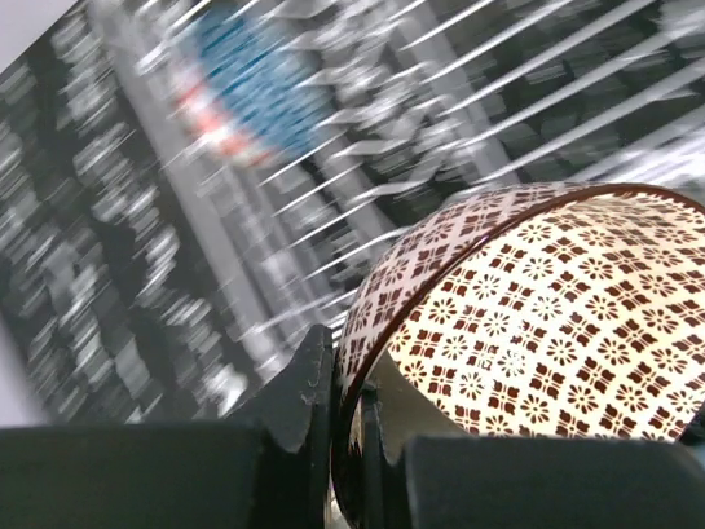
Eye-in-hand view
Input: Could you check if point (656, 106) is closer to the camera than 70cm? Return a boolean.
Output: True
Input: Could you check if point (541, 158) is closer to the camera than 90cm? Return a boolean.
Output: True
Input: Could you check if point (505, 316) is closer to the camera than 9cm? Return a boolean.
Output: False
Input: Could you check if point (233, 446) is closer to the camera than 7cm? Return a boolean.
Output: True
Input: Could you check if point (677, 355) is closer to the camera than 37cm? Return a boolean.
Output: True
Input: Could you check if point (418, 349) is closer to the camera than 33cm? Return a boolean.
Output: True
